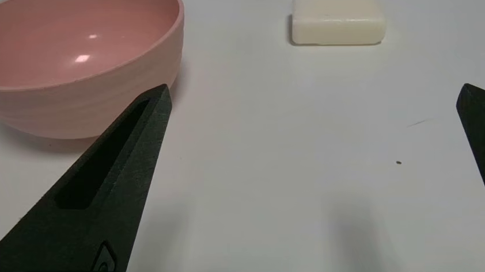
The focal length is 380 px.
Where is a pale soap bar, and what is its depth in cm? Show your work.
Position in the image: (338, 19)
Edge pixels: (291, 20), (385, 20)
Size in the image = 385 - 291 = 94 px
True size ≈ 8.6 cm
Depth = focal length × true size / size in the image = 380 × 8.6 / 94 = 34.8 cm
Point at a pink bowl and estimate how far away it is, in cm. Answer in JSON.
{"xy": [61, 54], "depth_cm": 30.5}
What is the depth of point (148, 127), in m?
0.101
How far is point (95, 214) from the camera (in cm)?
7.2
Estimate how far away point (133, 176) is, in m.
0.090
